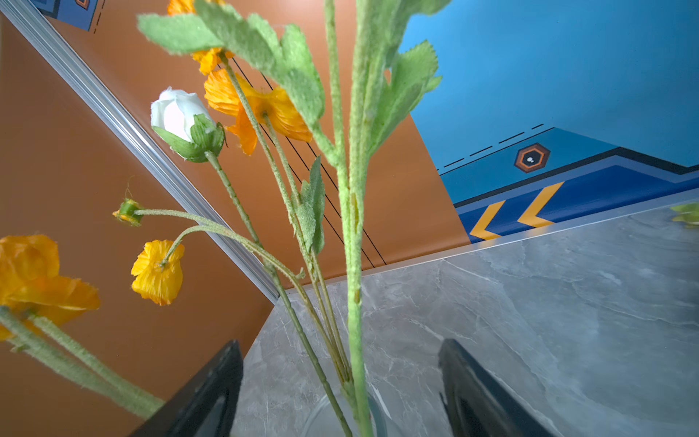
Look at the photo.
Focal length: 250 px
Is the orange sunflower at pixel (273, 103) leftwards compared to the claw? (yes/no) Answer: yes
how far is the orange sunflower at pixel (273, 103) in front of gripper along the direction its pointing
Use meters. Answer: 0.13
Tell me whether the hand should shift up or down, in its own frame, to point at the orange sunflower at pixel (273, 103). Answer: up
